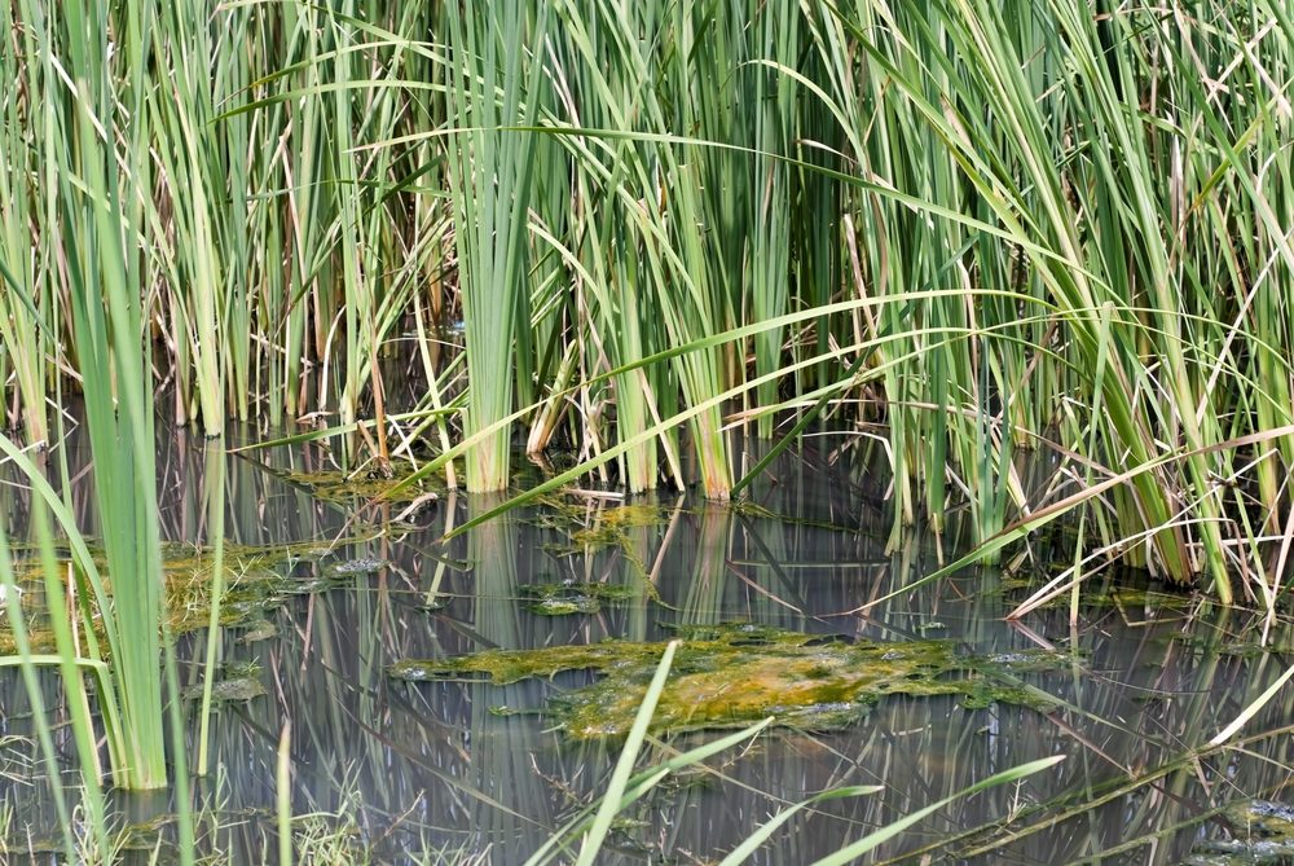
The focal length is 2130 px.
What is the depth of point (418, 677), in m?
1.83
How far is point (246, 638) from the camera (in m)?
1.90
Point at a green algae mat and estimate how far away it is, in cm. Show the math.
Pixel: (751, 677)
Endpoints: (394, 677), (1066, 662)
Span in pixels = sqrt((1066 - 394)^2 + (677 - 662)^2) = 672 px
Real span ≈ 58.0 cm
Depth = focal length * real span / span in pixels = 2130 * 58.0 / 672 = 183.8 cm
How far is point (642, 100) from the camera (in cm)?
229.2
